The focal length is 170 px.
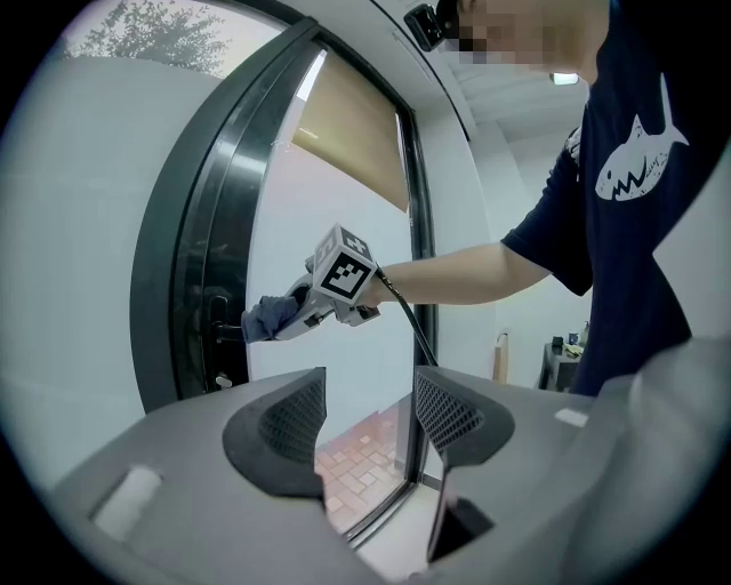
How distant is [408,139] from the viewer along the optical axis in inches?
34.28

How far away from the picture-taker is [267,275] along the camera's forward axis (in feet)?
1.10

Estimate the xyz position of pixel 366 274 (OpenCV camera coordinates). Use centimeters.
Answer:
(-0.1, -1.8, 22.1)

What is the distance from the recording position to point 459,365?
0.75m

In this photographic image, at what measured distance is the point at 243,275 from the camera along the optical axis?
29.0 centimetres

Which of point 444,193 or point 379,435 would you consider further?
point 444,193

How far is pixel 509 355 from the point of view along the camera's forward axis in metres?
0.88

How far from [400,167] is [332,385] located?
954 mm

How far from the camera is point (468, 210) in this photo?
0.74 metres

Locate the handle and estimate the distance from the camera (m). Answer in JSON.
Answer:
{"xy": [222, 330], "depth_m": 0.246}

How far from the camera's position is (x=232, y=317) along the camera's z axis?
267 millimetres

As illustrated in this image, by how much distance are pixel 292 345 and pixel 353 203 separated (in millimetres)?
462

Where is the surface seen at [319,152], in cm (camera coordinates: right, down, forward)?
(-14.4, -41.2, 43.1)

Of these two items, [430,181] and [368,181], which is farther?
[430,181]

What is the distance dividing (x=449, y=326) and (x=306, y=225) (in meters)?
0.76

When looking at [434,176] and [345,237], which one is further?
[434,176]

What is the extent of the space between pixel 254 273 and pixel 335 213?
0.29 metres

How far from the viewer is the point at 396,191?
70.9 centimetres
